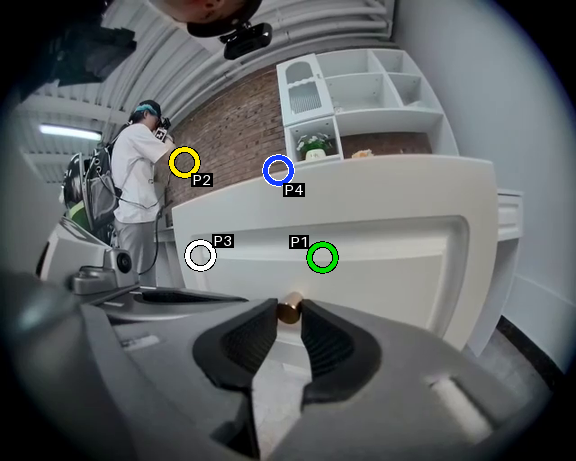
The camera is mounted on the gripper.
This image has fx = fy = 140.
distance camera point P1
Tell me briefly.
Estimated at 10.6 centimeters.
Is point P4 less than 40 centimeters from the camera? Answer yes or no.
no
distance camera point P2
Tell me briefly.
Depth: 145.6 centimeters.
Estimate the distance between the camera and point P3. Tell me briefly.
About 15.5 centimeters.
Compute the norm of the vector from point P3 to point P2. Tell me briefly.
Around 206.6 centimeters, point to point.
